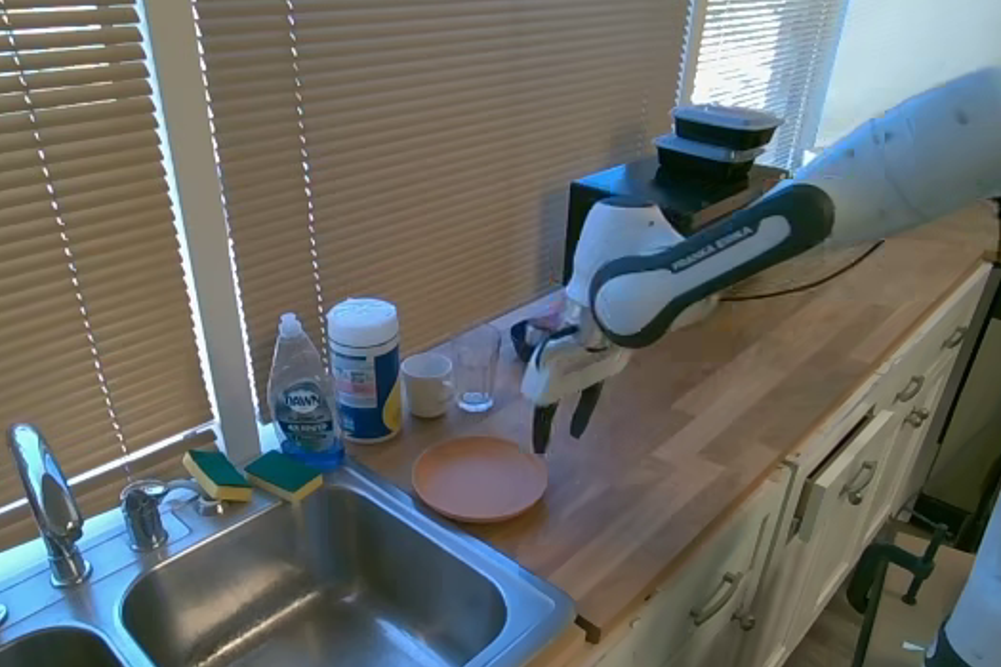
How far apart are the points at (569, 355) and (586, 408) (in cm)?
15.7
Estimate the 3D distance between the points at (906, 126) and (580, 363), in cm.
43.0
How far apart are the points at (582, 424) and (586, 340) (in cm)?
17.6
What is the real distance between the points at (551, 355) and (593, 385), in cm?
15.3
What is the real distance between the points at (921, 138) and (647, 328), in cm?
28.4
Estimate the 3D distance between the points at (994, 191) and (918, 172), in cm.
6.9
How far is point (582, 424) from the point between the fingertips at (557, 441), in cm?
4.6
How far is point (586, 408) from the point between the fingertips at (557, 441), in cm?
6.1
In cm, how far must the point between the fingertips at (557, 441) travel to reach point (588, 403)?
6.8
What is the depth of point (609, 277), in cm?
81.2
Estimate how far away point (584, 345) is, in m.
0.96
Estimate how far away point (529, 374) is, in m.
0.95
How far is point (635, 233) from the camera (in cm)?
88.2
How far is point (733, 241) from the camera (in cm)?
73.3
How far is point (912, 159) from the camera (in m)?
0.66
